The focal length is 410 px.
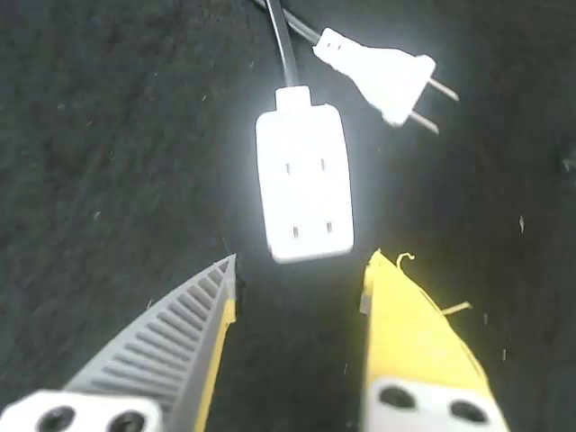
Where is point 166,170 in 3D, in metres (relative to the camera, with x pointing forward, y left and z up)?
(0.148, 0.040, 0.014)

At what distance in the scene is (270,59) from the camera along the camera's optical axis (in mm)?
144

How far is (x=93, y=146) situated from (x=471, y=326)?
0.561 ft

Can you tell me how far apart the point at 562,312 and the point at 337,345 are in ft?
0.344

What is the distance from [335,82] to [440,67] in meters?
0.040

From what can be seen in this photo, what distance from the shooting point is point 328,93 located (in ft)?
0.487

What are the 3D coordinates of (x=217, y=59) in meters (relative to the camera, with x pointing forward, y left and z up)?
(0.142, 0.021, 0.052)

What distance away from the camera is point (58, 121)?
0.140m

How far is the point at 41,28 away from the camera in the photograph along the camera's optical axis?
133 mm

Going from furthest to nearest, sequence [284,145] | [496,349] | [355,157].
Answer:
1. [496,349]
2. [355,157]
3. [284,145]

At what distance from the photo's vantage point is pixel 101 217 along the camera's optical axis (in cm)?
14.9

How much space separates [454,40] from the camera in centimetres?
15.0

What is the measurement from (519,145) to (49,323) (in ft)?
0.640

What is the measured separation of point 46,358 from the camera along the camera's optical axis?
16.0 centimetres

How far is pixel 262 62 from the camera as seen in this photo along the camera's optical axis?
144 millimetres

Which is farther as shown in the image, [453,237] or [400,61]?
[453,237]

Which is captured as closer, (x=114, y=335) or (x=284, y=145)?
(x=284, y=145)

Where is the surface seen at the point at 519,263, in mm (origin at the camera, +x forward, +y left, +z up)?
(176, -103, -23)

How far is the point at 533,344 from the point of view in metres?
0.189

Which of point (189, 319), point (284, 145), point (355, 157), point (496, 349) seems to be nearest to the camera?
point (189, 319)

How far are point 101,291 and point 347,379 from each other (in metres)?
0.110

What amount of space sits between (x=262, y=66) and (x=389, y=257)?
0.090 meters

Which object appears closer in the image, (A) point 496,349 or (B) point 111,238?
(B) point 111,238
